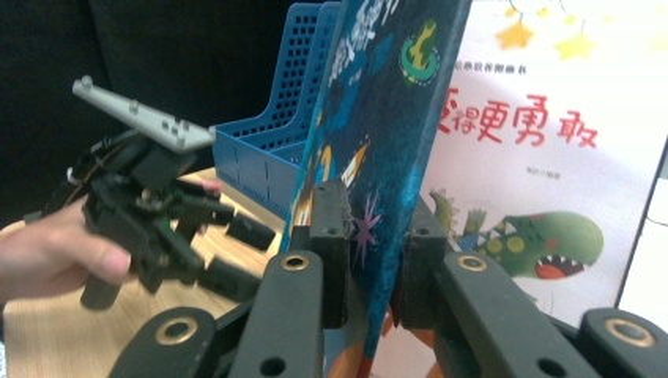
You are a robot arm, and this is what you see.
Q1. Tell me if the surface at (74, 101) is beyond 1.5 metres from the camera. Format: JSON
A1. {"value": false}

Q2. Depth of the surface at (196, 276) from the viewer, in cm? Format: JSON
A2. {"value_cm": 21.4}

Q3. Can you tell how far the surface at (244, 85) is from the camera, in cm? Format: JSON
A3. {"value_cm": 136.7}

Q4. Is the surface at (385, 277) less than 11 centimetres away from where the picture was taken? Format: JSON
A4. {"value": true}

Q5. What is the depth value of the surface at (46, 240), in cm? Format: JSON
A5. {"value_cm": 21.9}

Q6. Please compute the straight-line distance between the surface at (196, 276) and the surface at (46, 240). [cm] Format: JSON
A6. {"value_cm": 10.1}

